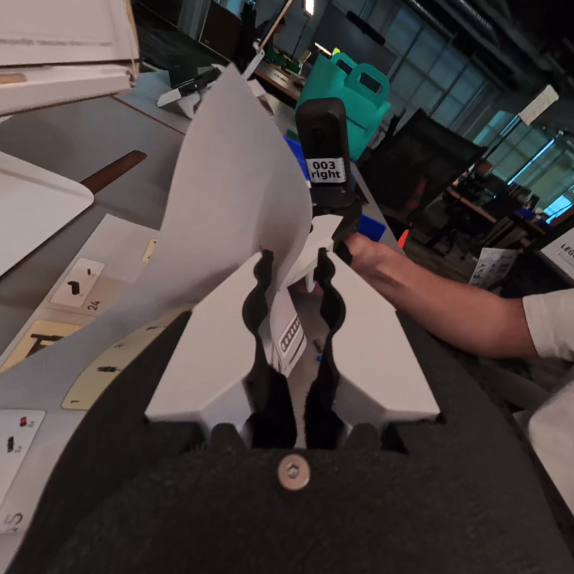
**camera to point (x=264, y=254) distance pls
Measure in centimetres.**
13.1

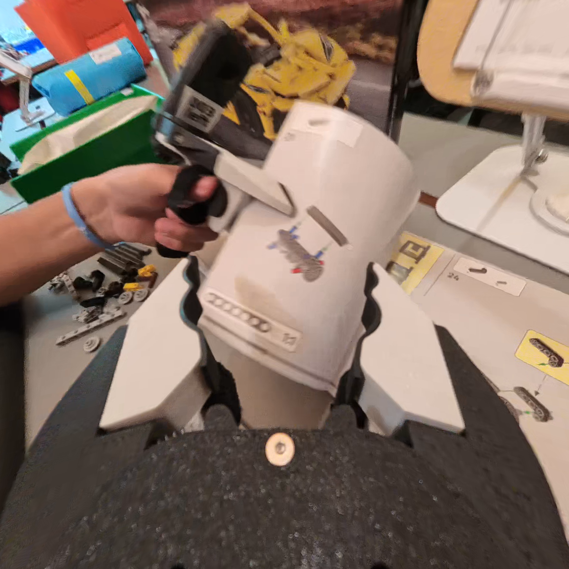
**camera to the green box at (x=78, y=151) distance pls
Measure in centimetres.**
38.7

